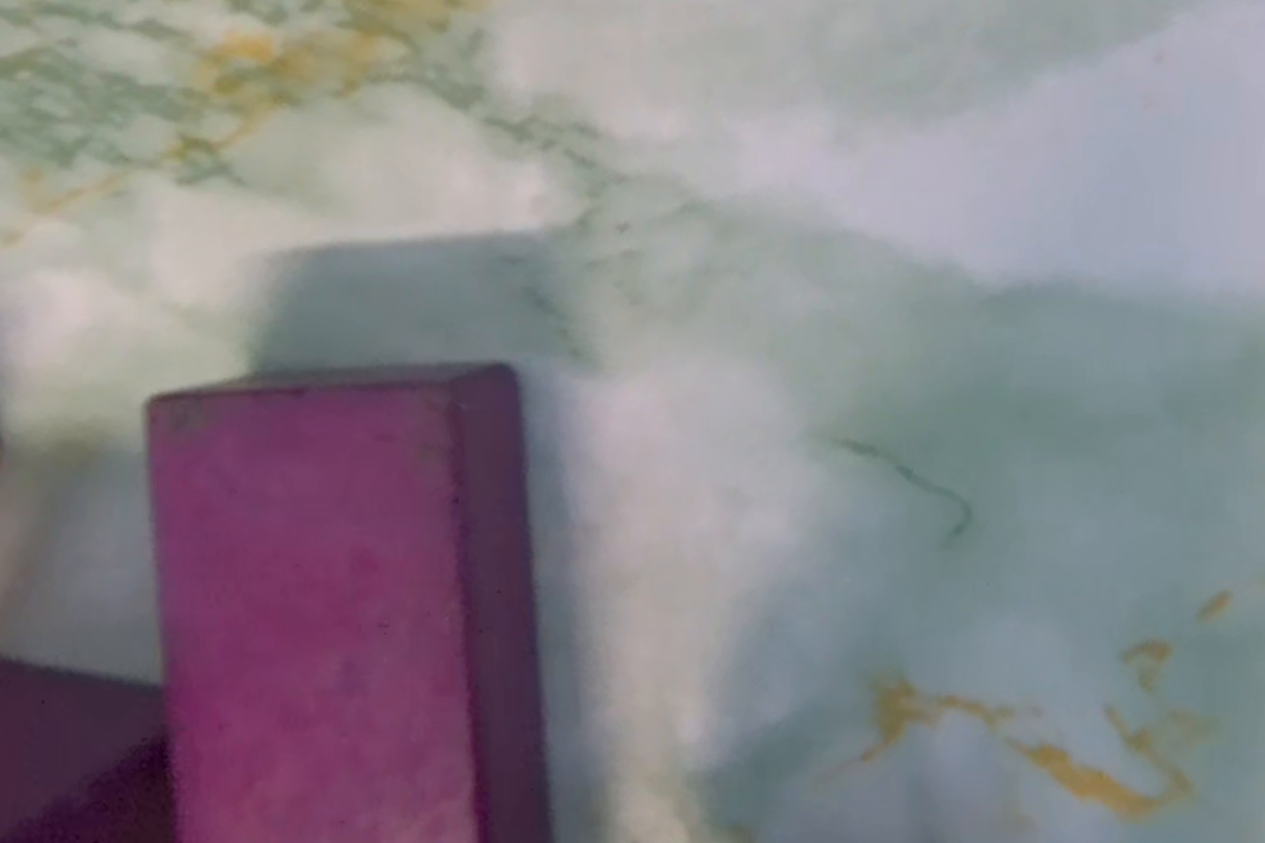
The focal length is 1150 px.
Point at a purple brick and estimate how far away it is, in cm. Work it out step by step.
Pixel: (345, 543)
Opposite edges: (176, 766), (542, 741)
Span in pixels = √((542 − 176)² + (766 − 741)²) = 367 px
True span ≈ 3.1 cm
Depth = focal length × true span / span in pixels = 1150 × 3.1 / 367 = 9.7 cm
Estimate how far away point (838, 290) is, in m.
0.105
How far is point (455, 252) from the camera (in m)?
0.110
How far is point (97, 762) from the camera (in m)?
0.099
